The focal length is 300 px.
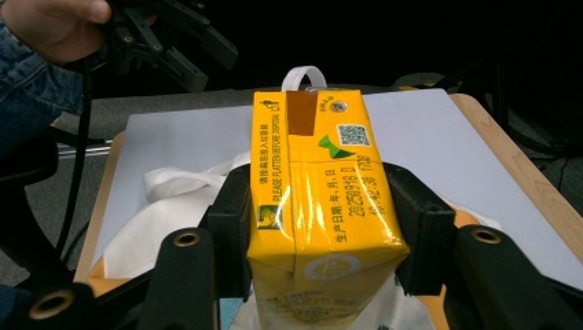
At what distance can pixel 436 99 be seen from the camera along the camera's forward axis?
1.592 feet

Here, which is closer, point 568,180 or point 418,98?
point 418,98

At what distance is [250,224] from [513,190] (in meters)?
0.413

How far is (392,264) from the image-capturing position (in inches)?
3.19

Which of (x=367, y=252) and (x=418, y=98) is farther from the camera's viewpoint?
(x=418, y=98)

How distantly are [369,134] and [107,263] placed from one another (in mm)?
219

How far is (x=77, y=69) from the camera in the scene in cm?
32.3

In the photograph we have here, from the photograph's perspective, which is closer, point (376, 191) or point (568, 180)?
point (376, 191)

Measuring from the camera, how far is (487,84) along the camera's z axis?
1339 millimetres

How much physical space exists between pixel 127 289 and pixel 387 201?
67 millimetres

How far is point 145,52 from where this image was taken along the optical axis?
9.96 inches

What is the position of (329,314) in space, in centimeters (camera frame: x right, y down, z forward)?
(1.4, 5.5, 11.0)

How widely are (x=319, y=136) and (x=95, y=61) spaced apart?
0.352 m

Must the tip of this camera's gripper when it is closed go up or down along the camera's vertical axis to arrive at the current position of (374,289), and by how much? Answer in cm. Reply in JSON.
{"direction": "down", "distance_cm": 3.2}

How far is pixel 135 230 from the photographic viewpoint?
25.8 centimetres

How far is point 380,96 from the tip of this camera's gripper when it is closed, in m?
0.415

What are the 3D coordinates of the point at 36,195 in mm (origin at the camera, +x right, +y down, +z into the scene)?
(-987, 121, 1150)

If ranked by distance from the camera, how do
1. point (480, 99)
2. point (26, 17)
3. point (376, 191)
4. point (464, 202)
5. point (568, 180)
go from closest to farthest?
1. point (376, 191)
2. point (26, 17)
3. point (464, 202)
4. point (568, 180)
5. point (480, 99)

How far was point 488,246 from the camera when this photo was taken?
6.3cm

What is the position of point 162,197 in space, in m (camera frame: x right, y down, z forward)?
(-0.129, 0.033, 0.300)

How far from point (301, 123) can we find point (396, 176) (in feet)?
0.119

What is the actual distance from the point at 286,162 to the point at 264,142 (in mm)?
11

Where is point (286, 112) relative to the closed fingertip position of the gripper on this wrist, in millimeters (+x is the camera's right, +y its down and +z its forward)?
(-10, -26, -3)

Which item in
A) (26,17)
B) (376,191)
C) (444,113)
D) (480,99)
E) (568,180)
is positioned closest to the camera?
(376,191)

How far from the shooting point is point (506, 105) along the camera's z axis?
127.9 cm

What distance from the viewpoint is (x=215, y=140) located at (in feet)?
1.363

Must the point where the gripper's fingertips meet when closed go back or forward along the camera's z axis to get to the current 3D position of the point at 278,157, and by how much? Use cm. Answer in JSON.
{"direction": "back", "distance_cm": 2.0}
